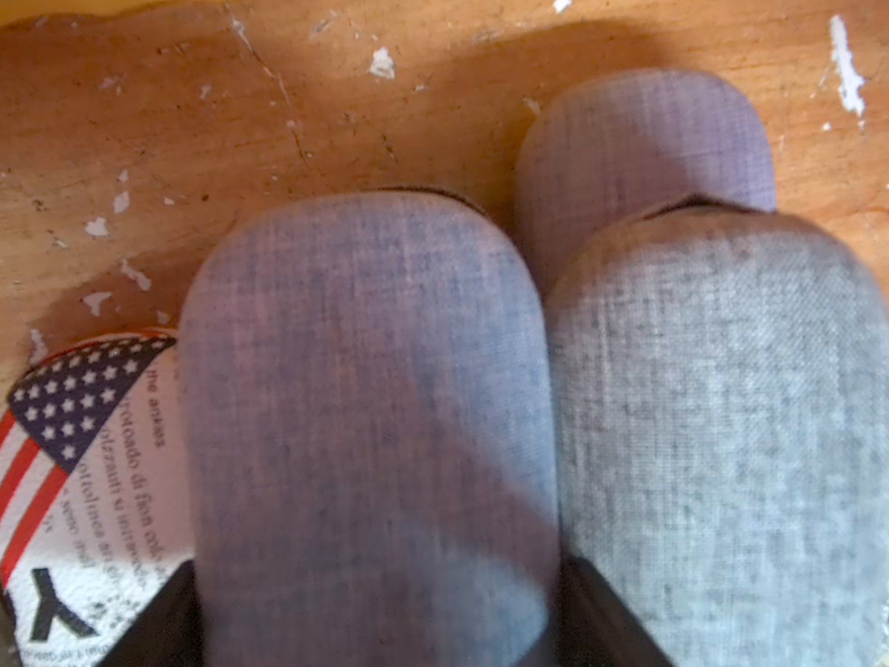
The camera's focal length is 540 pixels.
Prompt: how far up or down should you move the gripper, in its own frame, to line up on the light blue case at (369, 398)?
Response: 3.9 cm up

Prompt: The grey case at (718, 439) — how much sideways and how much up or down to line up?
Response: 5.3 cm right; 3.0 cm up

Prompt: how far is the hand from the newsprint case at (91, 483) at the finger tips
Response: 6.0 cm

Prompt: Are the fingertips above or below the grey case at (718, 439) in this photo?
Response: below

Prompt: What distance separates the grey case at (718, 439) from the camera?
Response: 8.4 cm

